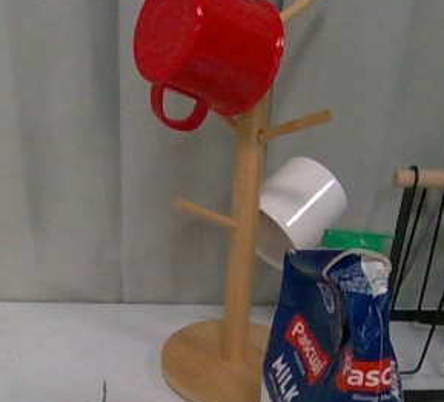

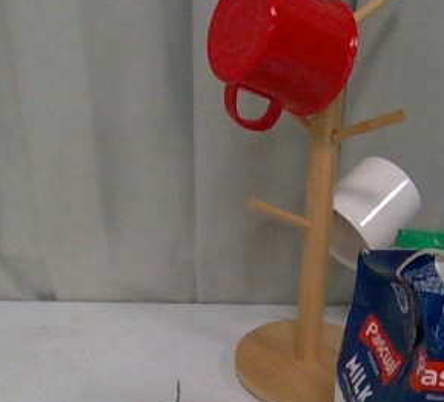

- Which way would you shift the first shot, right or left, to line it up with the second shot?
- Right
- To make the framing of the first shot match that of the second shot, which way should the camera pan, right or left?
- Left
